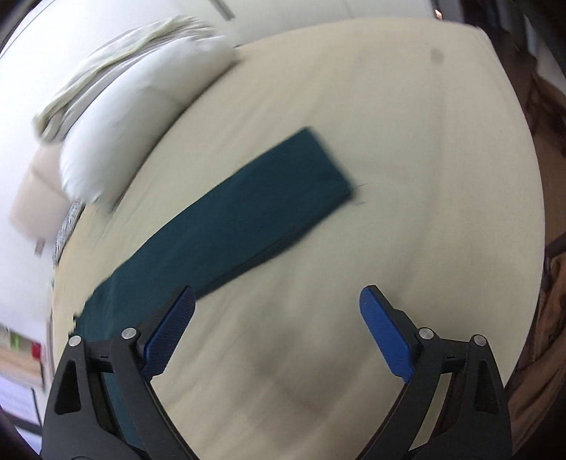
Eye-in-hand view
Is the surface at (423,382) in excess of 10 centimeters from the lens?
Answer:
No.
